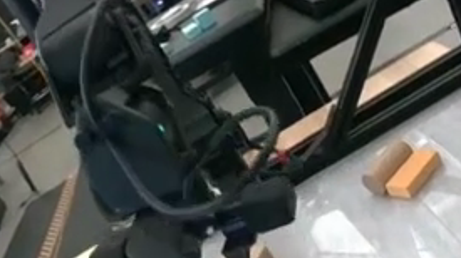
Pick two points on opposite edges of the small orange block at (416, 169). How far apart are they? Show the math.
Physical size ≈ 6.8 cm
Opposite edges: (394, 197), (433, 150)
Size in the image = √((433 - 394)² + (197 - 150)²) = 61 px
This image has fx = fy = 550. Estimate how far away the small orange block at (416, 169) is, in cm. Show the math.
Distance from the camera = focal length · physical size / size in the image = 550 · 6.8 / 61 = 61.3 cm
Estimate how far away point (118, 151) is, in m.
0.36
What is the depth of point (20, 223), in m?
4.08
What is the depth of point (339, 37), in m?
0.97
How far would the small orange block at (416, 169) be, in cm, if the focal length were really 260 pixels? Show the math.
Distance from the camera = focal length · physical size / size in the image = 260 · 6.8 / 61 = 29.0 cm
